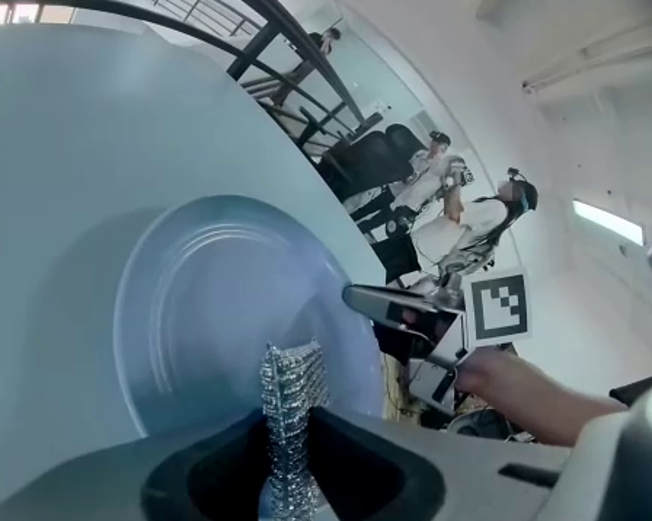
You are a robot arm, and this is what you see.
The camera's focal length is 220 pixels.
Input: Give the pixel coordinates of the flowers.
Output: I don't see any flowers in this image.
